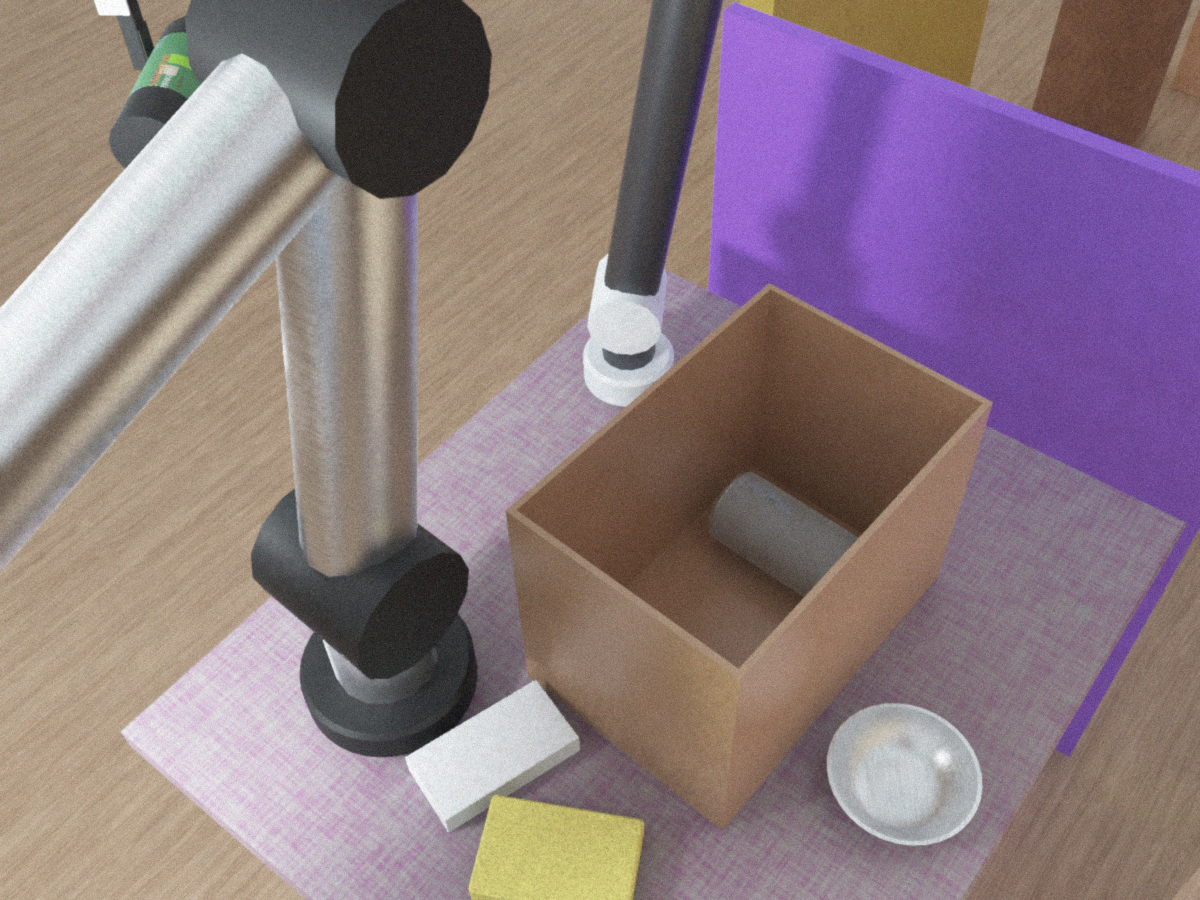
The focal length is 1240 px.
The scene depth at the spot at pixel (1140, 831) is 159.6 cm.
The distance from the camera to the box at (492, 754) is 94.0 cm.
The distance between the lens and the spot at pixel (609, 563) is 100.9 cm.
Measured from the camera, the bowl at (904, 774) is 94.2 cm away.
Looking through the camera, the can at (777, 532) is about 101.9 cm away.
The distance from the camera to the spot at pixel (462, 695) is 96.6 cm.
From where the picture was taken, the spot at pixel (909, 493) is about 84.4 cm away.
